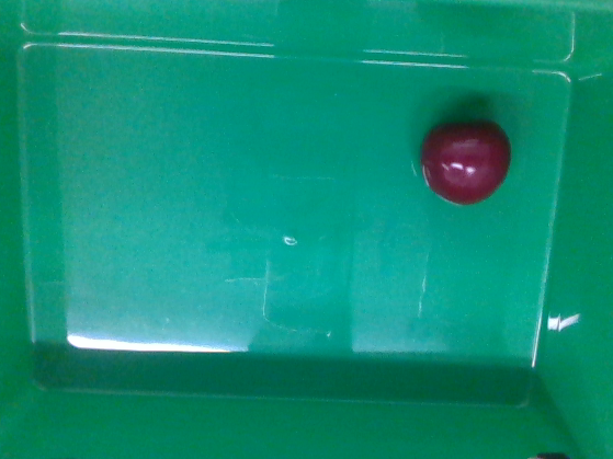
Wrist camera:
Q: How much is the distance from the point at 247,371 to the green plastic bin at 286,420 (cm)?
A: Approx. 4.3 centimeters.
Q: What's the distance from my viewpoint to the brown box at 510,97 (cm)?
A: Not found.
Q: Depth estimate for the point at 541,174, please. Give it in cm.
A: Approx. 42.9 centimeters.
